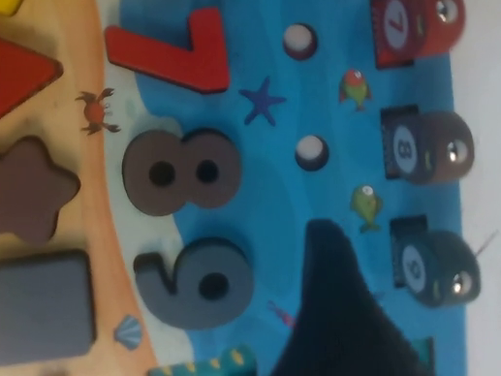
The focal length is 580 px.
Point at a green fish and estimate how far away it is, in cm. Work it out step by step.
Position in the image: (367, 205)
Edges: (366, 185), (366, 232)
Span in pixels = 232 - 185 = 47 px
True span ≈ 1.7 cm
Depth = focal length · true span / span in pixels = 580 · 1.7 / 47 = 21.0 cm
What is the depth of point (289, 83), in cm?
20.0
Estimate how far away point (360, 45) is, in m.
0.203
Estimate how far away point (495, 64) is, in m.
0.215
